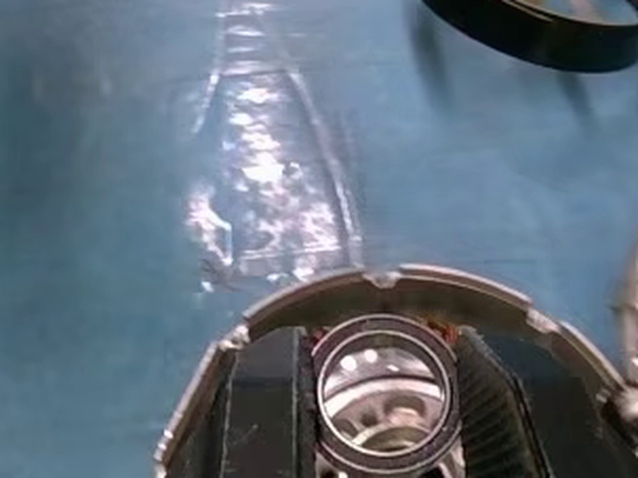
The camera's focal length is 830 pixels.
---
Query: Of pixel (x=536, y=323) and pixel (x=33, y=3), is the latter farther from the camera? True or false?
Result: True
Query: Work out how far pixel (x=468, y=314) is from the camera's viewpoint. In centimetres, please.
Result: I'd estimate 18.1 centimetres.
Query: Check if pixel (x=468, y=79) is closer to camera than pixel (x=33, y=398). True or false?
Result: False
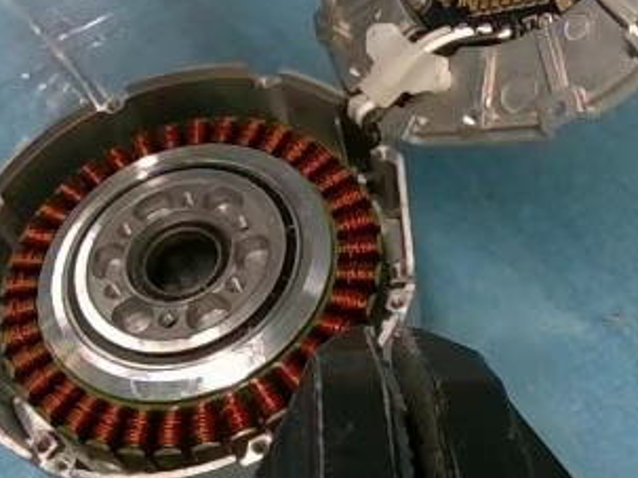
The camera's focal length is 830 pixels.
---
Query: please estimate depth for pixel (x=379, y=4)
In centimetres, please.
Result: Roughly 17.5 centimetres.
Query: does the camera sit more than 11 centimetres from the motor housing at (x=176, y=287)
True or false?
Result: True
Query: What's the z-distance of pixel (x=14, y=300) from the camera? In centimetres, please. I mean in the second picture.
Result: 16.5 centimetres from the camera.
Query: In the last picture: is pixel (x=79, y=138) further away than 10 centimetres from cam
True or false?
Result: True
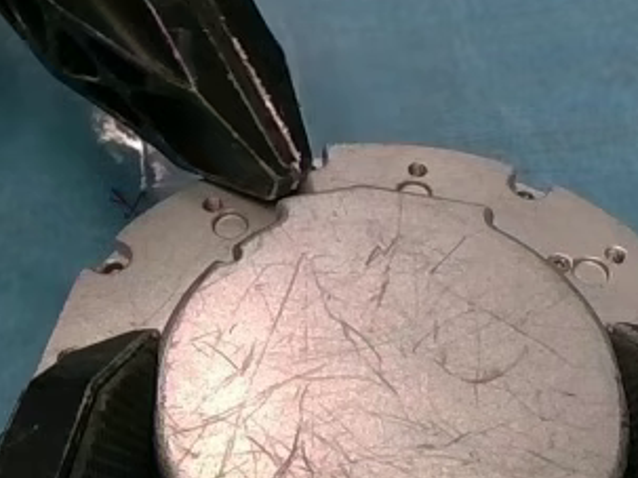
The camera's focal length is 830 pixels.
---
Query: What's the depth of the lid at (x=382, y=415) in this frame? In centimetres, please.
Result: 8.9 centimetres.
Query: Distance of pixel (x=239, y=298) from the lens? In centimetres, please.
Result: It's roughly 9.9 centimetres from the lens.
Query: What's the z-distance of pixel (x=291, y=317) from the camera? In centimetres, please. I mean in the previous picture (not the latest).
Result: Depth: 15.2 centimetres.
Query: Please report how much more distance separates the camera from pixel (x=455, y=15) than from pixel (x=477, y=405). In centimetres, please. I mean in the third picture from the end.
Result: Approximately 15.7 centimetres.
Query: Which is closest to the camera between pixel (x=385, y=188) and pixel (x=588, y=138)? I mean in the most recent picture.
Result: Pixel (x=385, y=188) is closest.
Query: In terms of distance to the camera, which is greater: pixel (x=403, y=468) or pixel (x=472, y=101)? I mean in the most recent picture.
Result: I think pixel (x=472, y=101).
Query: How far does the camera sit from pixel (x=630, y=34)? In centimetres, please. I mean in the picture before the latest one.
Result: Close to 13.5 centimetres.
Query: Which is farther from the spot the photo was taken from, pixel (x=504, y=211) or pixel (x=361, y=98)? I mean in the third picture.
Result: Pixel (x=361, y=98), by depth.
